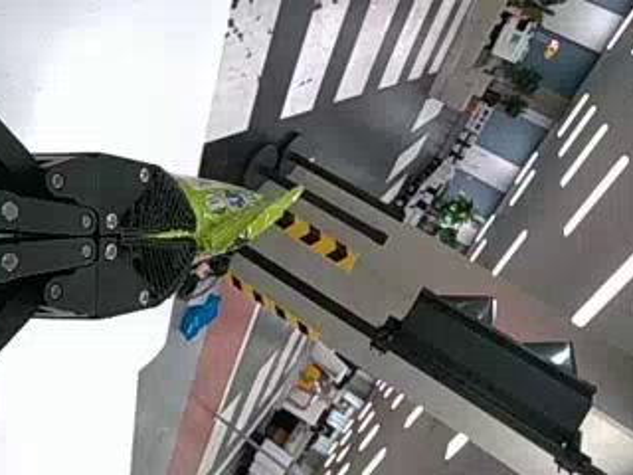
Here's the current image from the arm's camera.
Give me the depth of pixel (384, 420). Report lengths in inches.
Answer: 417.3 in
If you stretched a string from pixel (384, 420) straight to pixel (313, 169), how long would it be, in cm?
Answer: 939.5 cm
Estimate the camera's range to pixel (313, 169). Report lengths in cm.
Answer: 283.6 cm
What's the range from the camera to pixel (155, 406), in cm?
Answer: 330.5 cm
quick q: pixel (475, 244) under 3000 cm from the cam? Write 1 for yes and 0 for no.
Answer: 1
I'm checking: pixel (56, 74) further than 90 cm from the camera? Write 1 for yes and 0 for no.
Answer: 0
